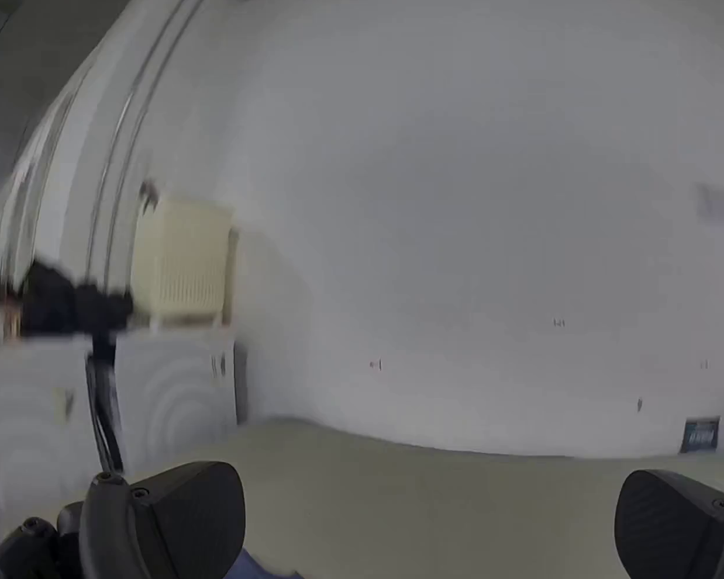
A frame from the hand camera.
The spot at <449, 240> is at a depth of 112.9 cm.
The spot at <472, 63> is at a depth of 112.9 cm.
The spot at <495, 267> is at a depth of 106.1 cm.
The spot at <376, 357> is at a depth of 121.2 cm.
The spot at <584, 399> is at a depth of 90.3 cm.
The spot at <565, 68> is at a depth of 97.5 cm.
